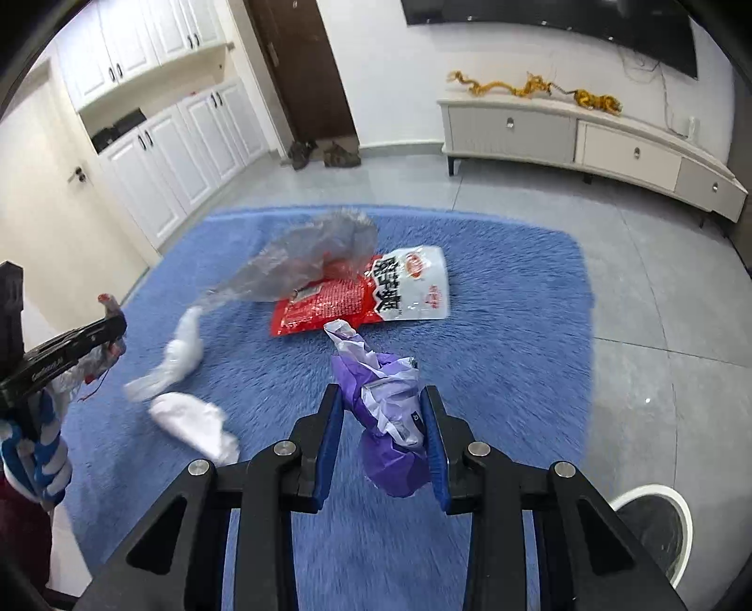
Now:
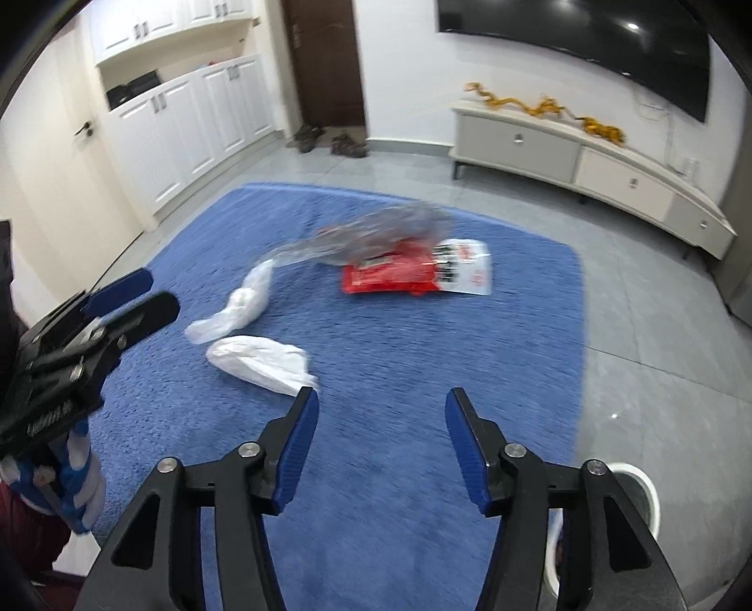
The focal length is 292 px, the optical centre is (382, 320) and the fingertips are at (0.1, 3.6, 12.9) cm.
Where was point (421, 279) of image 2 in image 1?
[353, 310]
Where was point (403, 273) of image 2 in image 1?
[333, 305]
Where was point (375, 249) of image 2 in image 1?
[299, 279]
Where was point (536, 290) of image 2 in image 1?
[518, 301]
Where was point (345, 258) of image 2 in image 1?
[274, 293]
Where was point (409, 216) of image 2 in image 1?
[323, 234]
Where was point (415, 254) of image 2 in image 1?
[345, 278]
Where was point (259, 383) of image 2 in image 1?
[189, 443]
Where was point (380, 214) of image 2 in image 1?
[287, 237]
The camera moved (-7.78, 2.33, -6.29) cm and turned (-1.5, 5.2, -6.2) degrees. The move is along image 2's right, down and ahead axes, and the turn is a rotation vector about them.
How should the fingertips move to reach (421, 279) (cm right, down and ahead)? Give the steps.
In image 1: (353, 310)
Lens distortion: small
Corrected for the turn = (353, 310) rotated by (1.5, -5.2, 6.2) degrees = (328, 298)
Shift in x = 328 - 421 = -93 px
Pixels from centre = 328 - 382 = -54 px
Depth = (focal length * move right - pixels from centre * move ahead) / shift = (292 * (-7.78) - (-54) * (-6.29)) / (-93) = (-2271.76 - 339.66) / (-93) = -2611.42 / (-93) = 28.1 cm
Right of the camera = (x - centre x) * depth / focal length = (421 - 382) * 28.1 / 292 = 3.8 cm
Down from the camera = (y - centre y) * depth / focal length = (279 - 320) * 28.1 / 292 = -3.9 cm
Offset = (right, down, depth) - fingertips = (3.8, -3.9, 28.1) - (0.1, 3.6, 12.9) = (3.7, -7.5, 15.2) cm
Would the fingertips close on that exact spot? no
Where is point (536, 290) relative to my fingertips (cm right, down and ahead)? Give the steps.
In image 1: (518, 301)
Lens distortion: too large to triangulate
Depth by eye: about 28.5 cm
Right of the camera: about 16.9 cm
Down from the camera: about -3.3 cm
Offset = (right, down, depth) - fingertips = (16.9, -3.3, 28.5) - (0.1, 3.6, 12.9) = (16.8, -6.9, 15.6) cm
Would the fingertips close on that exact spot? no
